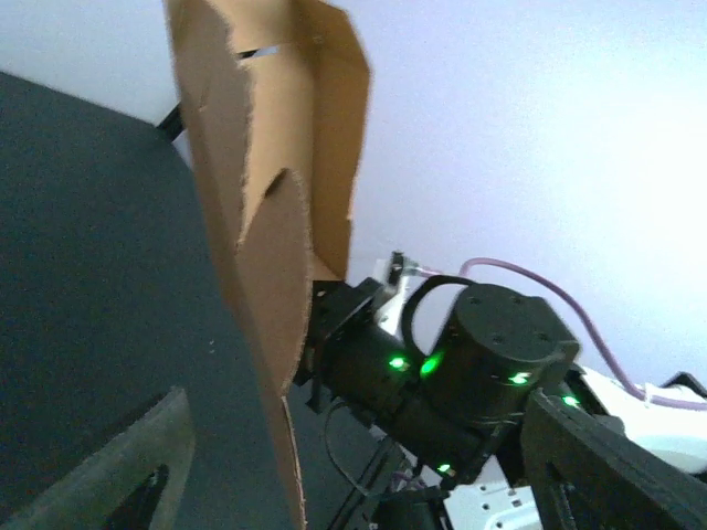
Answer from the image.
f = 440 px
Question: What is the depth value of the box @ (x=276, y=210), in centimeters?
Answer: The depth is 10.4 cm.

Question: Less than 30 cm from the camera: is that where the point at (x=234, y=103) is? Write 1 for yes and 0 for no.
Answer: 1

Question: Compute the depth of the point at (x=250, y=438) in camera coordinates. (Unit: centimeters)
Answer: The point at (x=250, y=438) sits about 50.3 cm away.

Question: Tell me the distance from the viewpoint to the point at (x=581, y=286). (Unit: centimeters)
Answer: Depth: 66.7 cm.

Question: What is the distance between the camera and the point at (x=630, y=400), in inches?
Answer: Roughly 12.7 in.

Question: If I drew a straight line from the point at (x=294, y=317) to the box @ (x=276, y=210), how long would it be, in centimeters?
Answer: roughly 2.7 cm

